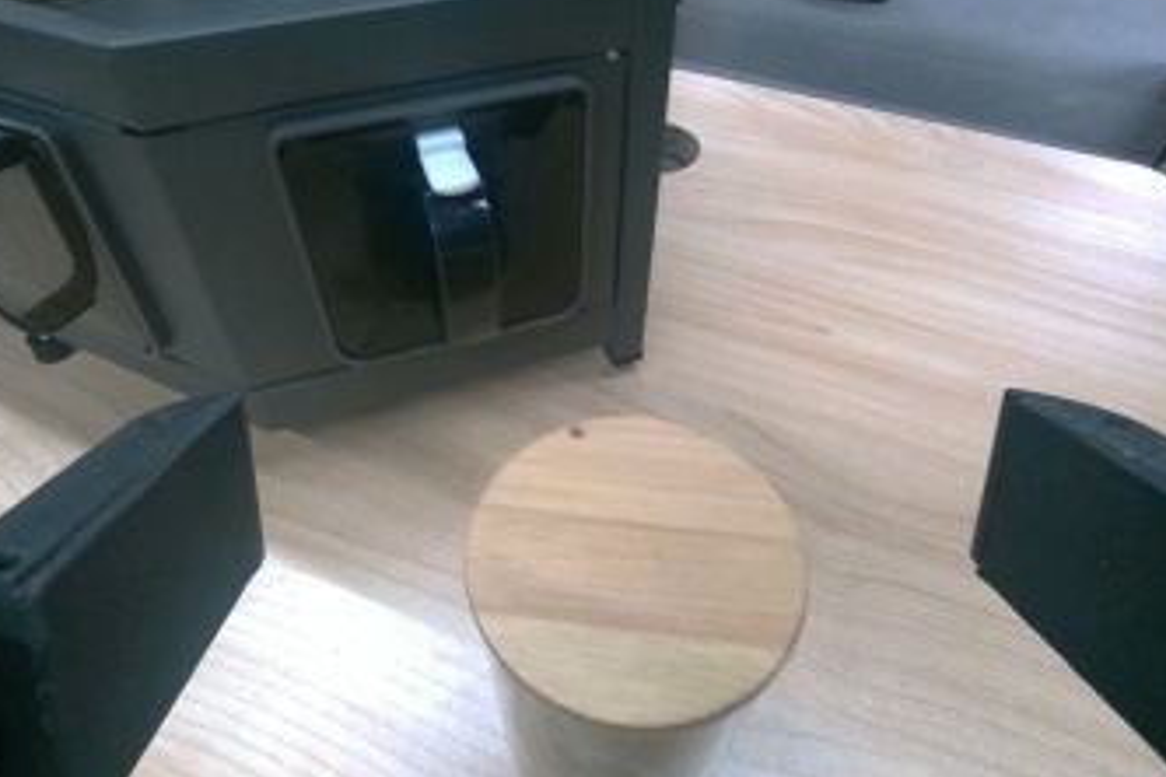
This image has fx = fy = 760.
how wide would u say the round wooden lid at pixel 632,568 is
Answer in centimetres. 5.9 cm
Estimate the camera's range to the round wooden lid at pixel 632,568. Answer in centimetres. 13.5 cm
